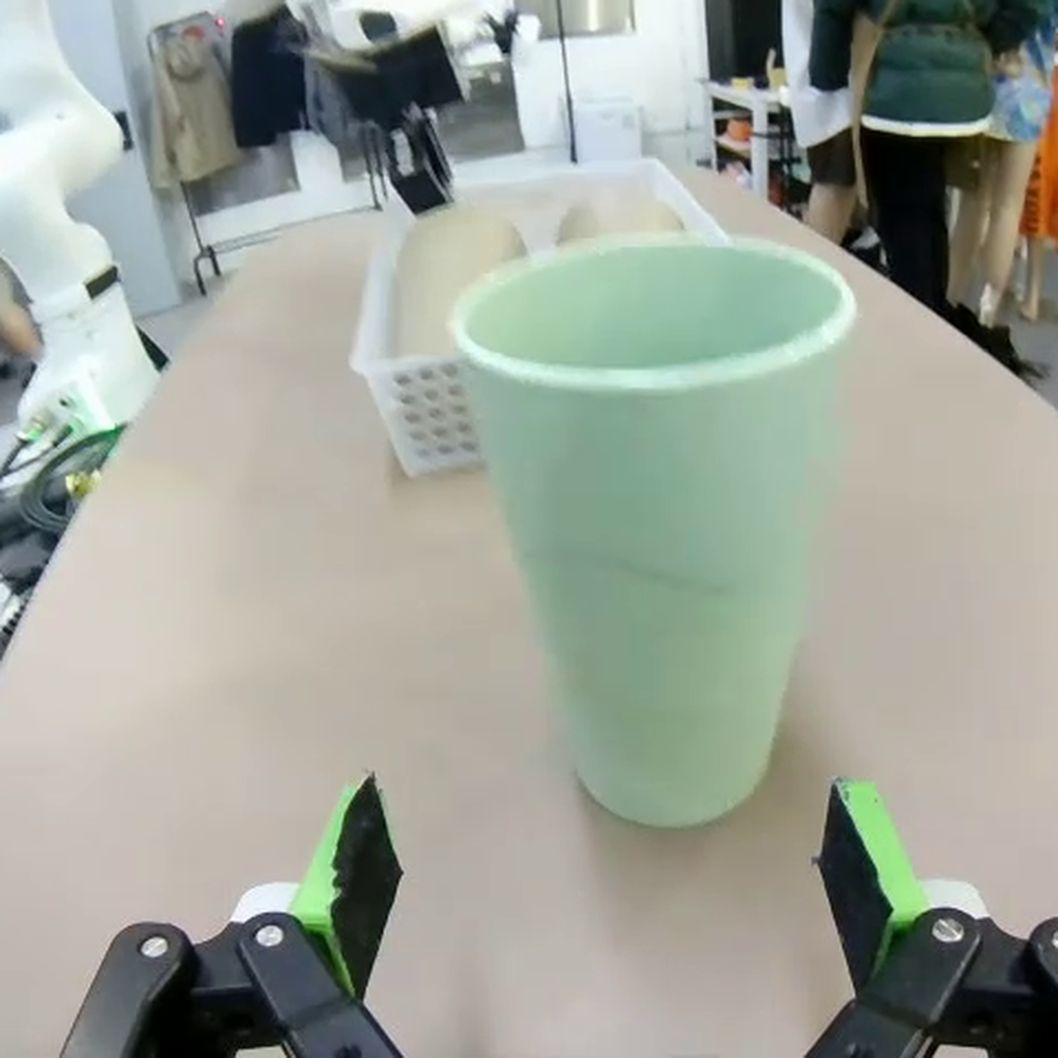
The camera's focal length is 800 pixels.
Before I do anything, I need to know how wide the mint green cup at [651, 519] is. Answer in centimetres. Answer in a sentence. The estimated width of the mint green cup at [651, 519] is 7 cm.
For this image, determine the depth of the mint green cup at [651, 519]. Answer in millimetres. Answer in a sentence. The distance between the lens and the mint green cup at [651, 519] is 151 mm.
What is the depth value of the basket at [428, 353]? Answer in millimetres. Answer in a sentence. Measured from the camera, the basket at [428, 353] is 375 mm away.
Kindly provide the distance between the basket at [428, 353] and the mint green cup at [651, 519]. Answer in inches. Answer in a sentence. The mint green cup at [651, 519] lies at a distance from the basket at [428, 353] of about 10 in.
